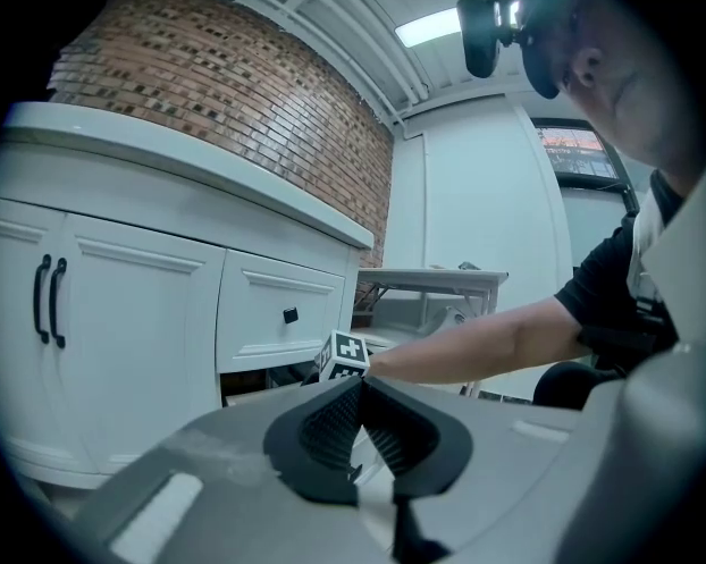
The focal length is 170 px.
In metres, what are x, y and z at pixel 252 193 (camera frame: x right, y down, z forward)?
(-0.174, -0.154, 0.254)

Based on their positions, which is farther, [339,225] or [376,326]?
[376,326]

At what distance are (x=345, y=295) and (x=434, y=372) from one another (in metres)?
0.295

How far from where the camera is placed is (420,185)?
137.8 cm

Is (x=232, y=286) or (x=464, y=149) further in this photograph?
(x=464, y=149)

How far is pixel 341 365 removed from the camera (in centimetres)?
24.3

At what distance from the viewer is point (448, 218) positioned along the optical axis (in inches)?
47.24

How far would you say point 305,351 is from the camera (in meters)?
0.382

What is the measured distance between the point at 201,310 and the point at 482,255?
1427mm

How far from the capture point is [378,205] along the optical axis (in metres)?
1.404

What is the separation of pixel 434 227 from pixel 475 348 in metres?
1.248

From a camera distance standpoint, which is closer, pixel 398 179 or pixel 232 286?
pixel 232 286

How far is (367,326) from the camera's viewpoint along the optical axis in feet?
4.052

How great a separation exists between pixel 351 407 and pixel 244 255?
0.972ft

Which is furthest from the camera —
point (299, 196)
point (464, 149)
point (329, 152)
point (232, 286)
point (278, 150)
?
point (464, 149)

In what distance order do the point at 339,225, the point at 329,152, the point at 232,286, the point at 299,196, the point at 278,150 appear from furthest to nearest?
the point at 329,152 → the point at 278,150 → the point at 339,225 → the point at 299,196 → the point at 232,286

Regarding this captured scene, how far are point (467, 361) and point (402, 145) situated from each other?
6.931 feet

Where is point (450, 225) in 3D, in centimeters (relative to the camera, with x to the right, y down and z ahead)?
(74.8, -44.2, 118.9)

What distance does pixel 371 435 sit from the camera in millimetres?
84

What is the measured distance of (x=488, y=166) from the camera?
3.399 ft

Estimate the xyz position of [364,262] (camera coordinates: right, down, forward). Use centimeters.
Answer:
(9.2, -14.9, 131.1)

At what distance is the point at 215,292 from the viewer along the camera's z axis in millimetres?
242

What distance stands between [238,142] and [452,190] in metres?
1.485
